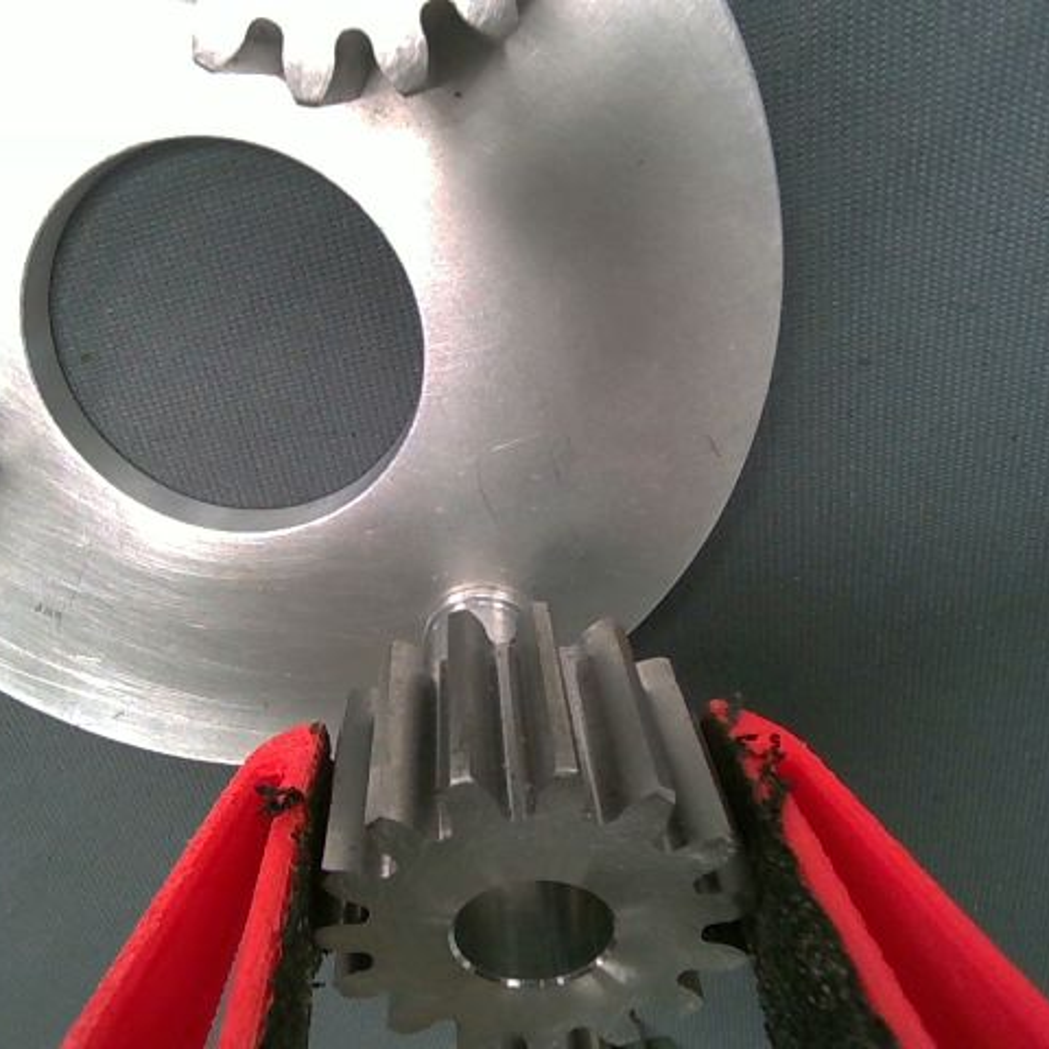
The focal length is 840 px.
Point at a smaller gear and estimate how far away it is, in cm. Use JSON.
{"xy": [529, 855], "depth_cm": 7.5}
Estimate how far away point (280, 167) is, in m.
0.100
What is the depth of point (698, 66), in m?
0.089
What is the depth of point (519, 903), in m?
0.086
